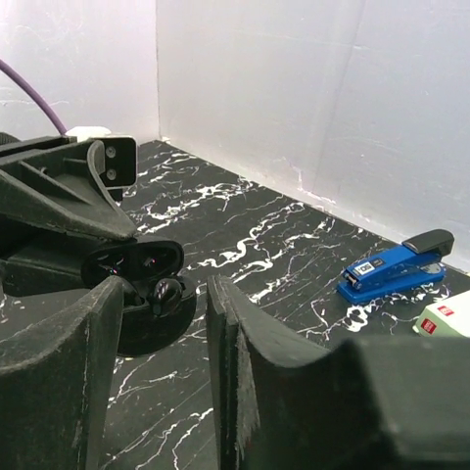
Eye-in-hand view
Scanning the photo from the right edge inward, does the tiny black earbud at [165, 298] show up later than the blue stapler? yes
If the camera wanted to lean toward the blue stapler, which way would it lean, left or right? right
